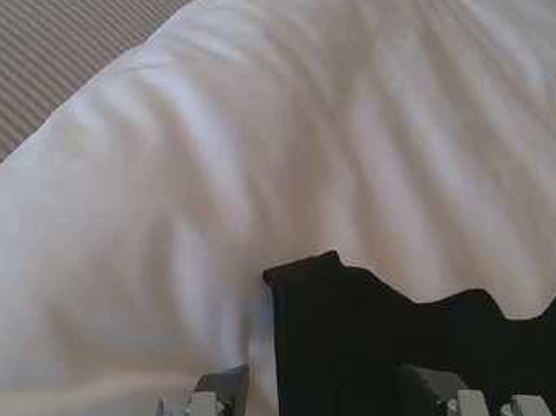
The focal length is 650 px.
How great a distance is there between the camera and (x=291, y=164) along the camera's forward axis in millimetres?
298

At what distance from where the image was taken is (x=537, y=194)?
406mm

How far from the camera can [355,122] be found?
361 millimetres

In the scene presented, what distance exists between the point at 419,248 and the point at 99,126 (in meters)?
0.16

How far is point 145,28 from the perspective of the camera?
615mm

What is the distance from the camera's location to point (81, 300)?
19.5 cm

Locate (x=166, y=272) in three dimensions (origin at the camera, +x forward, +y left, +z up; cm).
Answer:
(21.6, 3.7, -2.2)

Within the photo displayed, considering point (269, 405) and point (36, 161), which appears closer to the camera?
point (269, 405)

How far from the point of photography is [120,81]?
1.051ft

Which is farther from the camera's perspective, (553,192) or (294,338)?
(553,192)

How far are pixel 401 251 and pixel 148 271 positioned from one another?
0.14 m

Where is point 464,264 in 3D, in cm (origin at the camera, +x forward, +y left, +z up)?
(33.1, -9.7, -3.0)

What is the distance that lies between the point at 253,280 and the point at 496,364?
114 millimetres

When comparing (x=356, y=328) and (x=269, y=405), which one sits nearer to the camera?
(x=269, y=405)

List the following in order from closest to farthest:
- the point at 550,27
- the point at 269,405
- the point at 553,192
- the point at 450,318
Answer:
1. the point at 269,405
2. the point at 450,318
3. the point at 553,192
4. the point at 550,27

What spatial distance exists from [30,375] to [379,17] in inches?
14.46

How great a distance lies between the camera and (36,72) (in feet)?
1.63

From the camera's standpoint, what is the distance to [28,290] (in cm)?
19.2

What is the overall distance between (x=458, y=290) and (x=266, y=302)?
0.12 metres

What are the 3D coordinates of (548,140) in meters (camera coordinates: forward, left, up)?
(0.474, -0.199, 0.050)

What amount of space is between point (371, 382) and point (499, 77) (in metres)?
0.37

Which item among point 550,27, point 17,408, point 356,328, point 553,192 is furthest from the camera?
point 550,27

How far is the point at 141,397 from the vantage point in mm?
184
